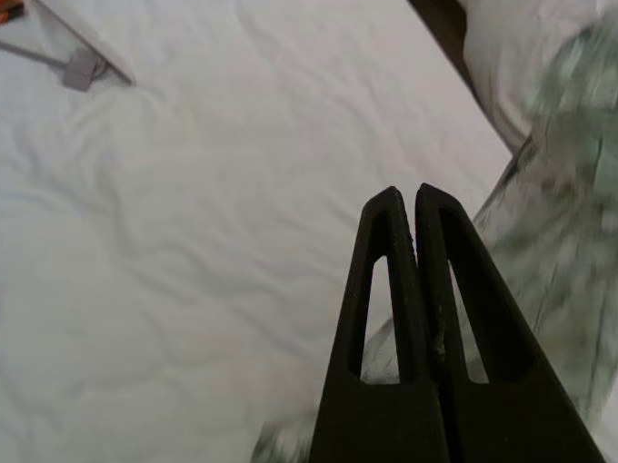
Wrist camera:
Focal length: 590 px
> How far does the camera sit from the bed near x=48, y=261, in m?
Approximately 0.567 metres.
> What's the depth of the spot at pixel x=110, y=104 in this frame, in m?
The camera is 0.698 metres from the spot at pixel x=110, y=104.
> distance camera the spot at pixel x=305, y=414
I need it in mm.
534 millimetres or so.
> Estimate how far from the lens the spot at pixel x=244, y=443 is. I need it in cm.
50.7 centimetres or so.
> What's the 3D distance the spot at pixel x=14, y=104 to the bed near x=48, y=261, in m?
roughly 0.209 metres
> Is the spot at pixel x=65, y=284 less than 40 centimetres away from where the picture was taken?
no
